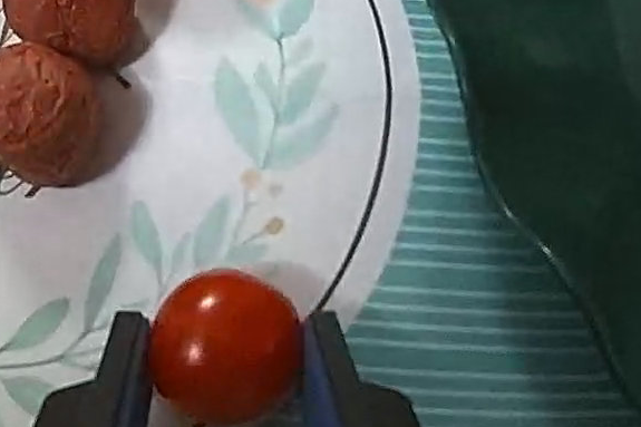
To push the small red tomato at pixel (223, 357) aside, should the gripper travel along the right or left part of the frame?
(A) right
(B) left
B
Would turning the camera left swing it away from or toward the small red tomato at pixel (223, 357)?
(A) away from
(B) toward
B
